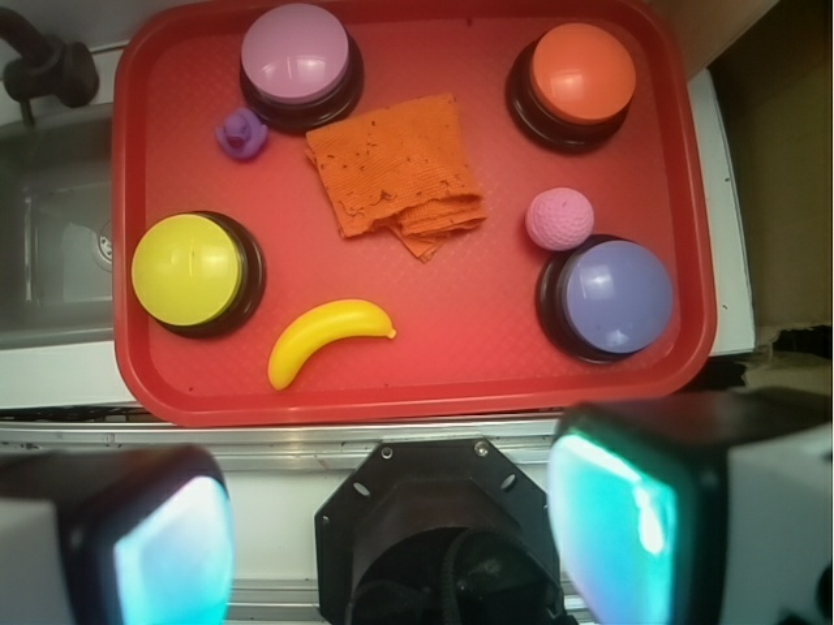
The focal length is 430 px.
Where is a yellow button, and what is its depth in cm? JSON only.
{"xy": [186, 272], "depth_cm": 26.3}
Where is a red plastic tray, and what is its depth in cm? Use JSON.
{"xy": [471, 352], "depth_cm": 30.1}
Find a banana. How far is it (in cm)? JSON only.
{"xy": [336, 319], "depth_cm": 28.2}
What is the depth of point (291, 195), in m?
0.304
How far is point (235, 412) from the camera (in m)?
0.285
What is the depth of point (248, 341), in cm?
29.8
